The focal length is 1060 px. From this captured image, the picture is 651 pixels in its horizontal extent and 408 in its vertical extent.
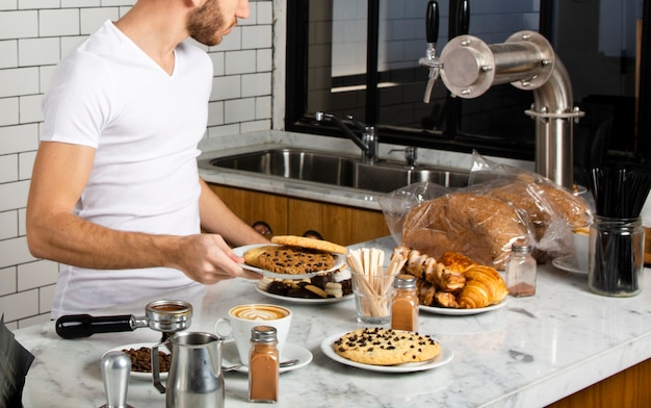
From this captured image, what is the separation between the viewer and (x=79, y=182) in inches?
91.9

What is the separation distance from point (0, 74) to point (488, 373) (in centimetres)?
248

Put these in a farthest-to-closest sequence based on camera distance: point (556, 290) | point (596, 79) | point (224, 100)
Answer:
point (224, 100) > point (596, 79) > point (556, 290)

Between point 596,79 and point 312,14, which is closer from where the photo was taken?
point 596,79

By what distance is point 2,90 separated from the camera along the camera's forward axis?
3830 mm

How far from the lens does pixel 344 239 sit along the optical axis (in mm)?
3854

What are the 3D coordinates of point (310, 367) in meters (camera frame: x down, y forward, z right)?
(0.31, 1.98, -0.03)

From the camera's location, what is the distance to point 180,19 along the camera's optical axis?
2.57 meters

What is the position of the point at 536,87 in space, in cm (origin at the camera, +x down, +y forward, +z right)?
(-35, 320, 64)

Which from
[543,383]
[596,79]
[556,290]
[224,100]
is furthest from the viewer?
[224,100]

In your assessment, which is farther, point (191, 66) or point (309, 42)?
point (309, 42)

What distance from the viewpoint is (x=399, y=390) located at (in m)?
1.87

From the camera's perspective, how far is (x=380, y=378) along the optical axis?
1.93 meters

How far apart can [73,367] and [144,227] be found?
692mm

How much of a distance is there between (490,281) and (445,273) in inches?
4.0

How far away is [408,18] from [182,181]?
208 centimetres

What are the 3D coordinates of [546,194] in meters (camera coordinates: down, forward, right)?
(-0.03, 2.91, 0.61)

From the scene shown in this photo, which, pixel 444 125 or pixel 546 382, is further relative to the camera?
pixel 444 125

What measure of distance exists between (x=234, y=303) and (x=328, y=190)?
1.54 m

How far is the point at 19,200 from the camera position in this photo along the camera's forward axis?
3938 mm

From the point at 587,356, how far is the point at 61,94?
1.26 metres

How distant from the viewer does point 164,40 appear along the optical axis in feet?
8.49

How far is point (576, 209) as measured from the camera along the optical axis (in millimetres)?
2861
